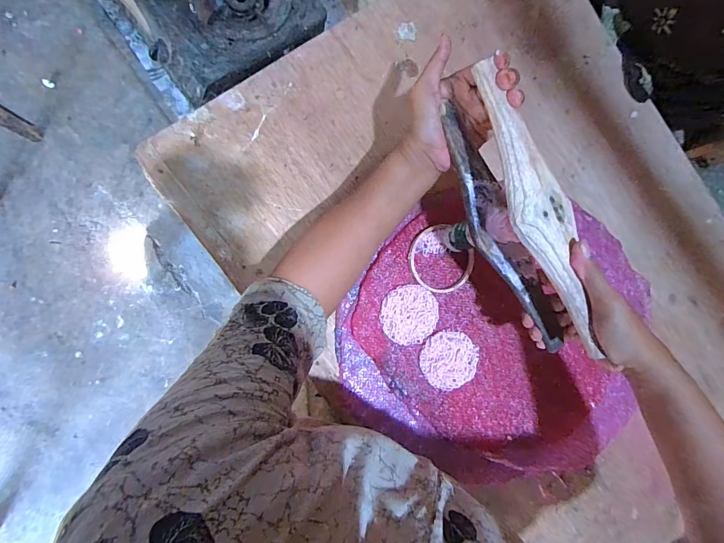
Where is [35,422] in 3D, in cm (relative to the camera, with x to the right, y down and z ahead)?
(-109.7, 50.8, 124.4)

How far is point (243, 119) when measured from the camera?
18.13 inches

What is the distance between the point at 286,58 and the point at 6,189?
1416 millimetres

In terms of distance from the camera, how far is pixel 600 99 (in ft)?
1.787

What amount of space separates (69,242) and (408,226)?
1.383 m

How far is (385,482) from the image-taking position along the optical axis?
317 mm

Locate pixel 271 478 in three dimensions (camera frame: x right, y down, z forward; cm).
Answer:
(-5.2, 12.0, 21.5)

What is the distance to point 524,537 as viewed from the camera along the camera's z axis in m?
0.507

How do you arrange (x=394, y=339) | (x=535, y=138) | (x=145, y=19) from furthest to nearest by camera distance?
(x=145, y=19)
(x=535, y=138)
(x=394, y=339)

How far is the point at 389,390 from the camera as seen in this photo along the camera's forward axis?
0.478 metres

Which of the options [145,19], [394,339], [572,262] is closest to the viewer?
[572,262]

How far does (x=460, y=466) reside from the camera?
1.590 ft

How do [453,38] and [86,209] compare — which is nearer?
[453,38]

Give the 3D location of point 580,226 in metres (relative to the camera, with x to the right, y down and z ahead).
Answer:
(0.309, -0.064, 0.525)

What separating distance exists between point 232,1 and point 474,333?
3.019 ft

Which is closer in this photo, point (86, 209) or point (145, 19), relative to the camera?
point (145, 19)

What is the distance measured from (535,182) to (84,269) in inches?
59.84

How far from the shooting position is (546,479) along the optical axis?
516 mm

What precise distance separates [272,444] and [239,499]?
0.121 feet

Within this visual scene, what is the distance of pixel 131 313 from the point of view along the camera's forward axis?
131.1 cm

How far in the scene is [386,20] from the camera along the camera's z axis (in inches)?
19.42

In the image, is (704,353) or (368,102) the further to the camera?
(704,353)

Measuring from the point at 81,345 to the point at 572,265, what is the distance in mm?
1531
